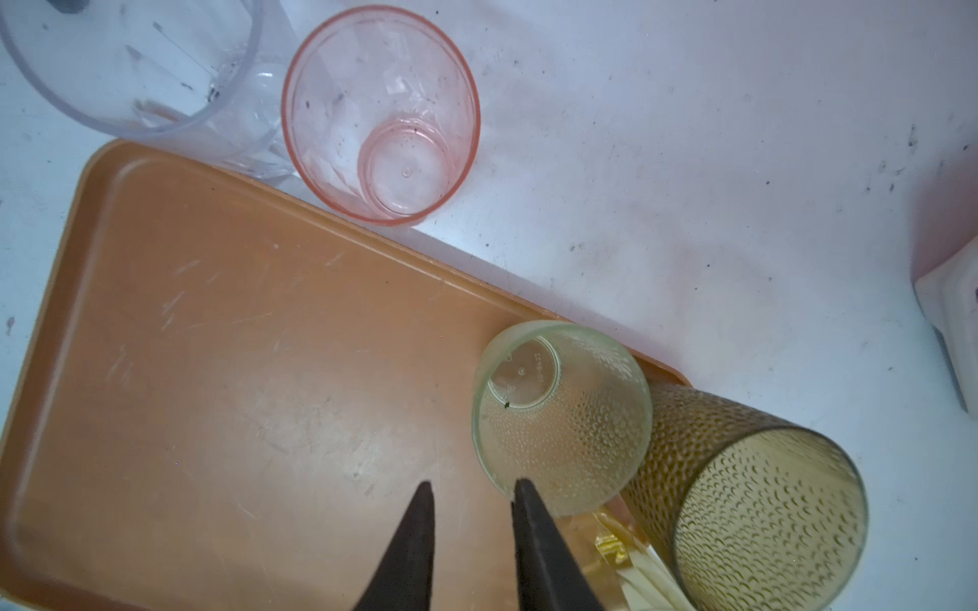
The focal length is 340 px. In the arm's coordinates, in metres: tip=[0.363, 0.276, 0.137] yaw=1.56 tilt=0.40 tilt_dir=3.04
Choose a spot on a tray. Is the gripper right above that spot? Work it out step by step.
Tray: pixel (242, 399)
Spot straight below the gripper: (458, 378)
Offset right in the image: about -0.130 m
Offset up in the image: about -0.010 m
Image right, in the arm's axes = (cos(yaw), sin(yaw)) = (cos(1.56), sin(1.56)) = (0.011, 1.000)
Image up, in the arm's axes = (-sin(yaw), cos(yaw)) = (-1.000, 0.011)
Move = offset right * image right + offset up * image up = -0.130 * (0.011, 1.000) + (-0.010) * (-1.000, 0.011) = (0.009, -0.130) m
Target = tip + move = (0.363, 0.276) + (0.009, -0.130) = (0.372, 0.146) m
Length of the move = sqrt(0.009^2 + (-0.130)^2) = 0.130 m
Lined up (within 0.02 m)? 0.130 >= 0.02, so no
